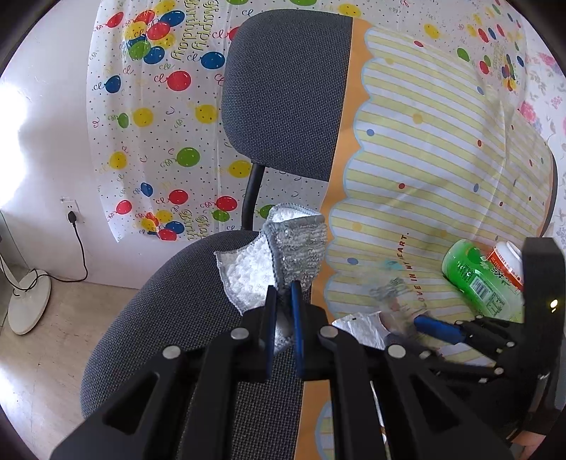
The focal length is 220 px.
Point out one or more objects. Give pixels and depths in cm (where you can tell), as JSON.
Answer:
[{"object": "striped sheet", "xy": [424, 149], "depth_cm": 22.3}, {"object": "grey chair seat", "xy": [169, 304], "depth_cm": 17.9}, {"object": "balloon-printed sheet", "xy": [155, 117], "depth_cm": 33.8}, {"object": "orange-labelled container", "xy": [504, 260]}]

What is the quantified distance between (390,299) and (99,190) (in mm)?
665

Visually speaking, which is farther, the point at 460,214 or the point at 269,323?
the point at 460,214

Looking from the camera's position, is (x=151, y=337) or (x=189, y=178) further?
(x=189, y=178)

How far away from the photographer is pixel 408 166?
237 mm

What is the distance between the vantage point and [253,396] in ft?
0.426

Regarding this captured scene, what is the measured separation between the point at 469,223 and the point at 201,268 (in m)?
0.409

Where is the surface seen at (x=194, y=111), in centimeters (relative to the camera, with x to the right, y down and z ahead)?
(-17.1, -24.6, 34.6)

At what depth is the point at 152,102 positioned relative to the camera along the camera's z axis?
0.317m

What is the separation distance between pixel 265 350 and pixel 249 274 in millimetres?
64

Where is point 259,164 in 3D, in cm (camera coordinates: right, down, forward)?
(-3.2, -10.5, 29.6)

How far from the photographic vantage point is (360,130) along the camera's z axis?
0.236 meters

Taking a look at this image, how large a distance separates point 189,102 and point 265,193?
0.260 m

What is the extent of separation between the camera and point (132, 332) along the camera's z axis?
14.4 cm

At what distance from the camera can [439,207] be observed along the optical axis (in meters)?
0.262

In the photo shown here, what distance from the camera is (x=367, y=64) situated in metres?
0.201

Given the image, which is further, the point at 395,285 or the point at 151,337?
the point at 395,285

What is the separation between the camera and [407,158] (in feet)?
0.766
